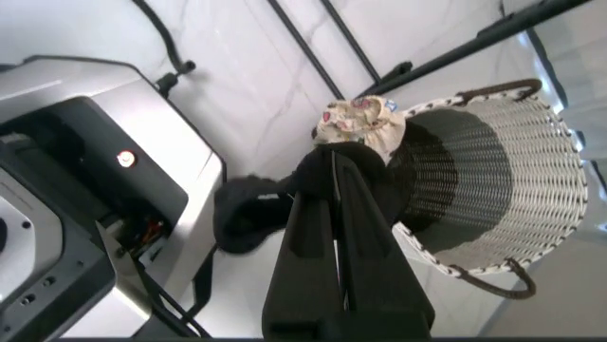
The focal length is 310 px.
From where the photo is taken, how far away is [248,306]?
0.864m

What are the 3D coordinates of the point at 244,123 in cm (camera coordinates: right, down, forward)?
(-15.6, -13.3, 85.5)

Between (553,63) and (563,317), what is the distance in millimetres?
917

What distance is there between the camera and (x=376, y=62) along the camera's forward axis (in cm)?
98.3

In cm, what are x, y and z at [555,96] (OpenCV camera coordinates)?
(101.9, -30.3, 121.2)

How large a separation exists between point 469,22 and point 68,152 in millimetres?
1267

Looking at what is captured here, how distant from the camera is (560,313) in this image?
1019 millimetres

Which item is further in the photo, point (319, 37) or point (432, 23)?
point (432, 23)

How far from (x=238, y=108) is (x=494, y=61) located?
0.968m

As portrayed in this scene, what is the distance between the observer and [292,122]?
896mm

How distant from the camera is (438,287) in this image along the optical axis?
1059 mm

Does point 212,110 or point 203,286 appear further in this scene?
point 212,110

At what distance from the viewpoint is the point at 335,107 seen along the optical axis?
0.482 metres

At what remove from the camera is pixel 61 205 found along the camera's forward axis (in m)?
0.326

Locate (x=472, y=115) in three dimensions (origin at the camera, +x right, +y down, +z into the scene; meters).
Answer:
(0.381, -0.125, 0.675)

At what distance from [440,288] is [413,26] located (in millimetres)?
901

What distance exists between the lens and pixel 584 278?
105.9 centimetres

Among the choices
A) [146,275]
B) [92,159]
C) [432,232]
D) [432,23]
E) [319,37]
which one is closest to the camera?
[146,275]

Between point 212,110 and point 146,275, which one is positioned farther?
point 212,110

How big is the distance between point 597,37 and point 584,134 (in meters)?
0.384

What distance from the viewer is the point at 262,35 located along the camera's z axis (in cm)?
86.9

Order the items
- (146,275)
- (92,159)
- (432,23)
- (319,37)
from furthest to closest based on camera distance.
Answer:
(432,23) → (319,37) → (92,159) → (146,275)

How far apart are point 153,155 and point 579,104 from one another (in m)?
1.487
